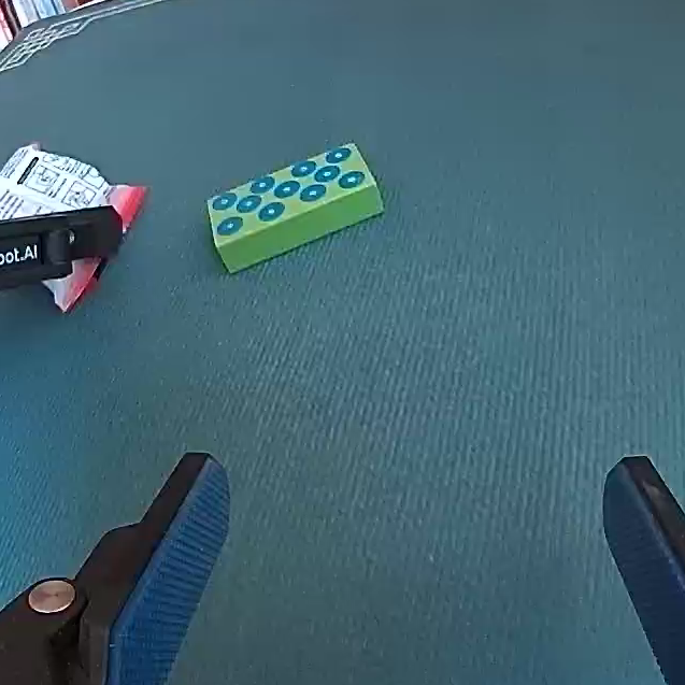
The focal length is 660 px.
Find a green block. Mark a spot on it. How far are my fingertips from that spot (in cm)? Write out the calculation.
Where the fingertips would meet: at (418, 469), depth: about 12.9 cm
Green block: at (312, 197), depth: about 22.6 cm
Forward = object depth - fingertip depth = 22.6 - 12.9 = 9.7 cm
Right of the fingertips: about -3.6 cm
Down from the fingertips: about -6.8 cm
Total distance = sqrt(forward^2 + right^2 + down^2) = sqrt(9.7^2 + (-3.6)^2 + (-6.8)^2) = 12.4 cm
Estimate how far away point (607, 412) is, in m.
0.166
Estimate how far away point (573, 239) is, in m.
0.210
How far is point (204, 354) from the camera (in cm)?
20.6
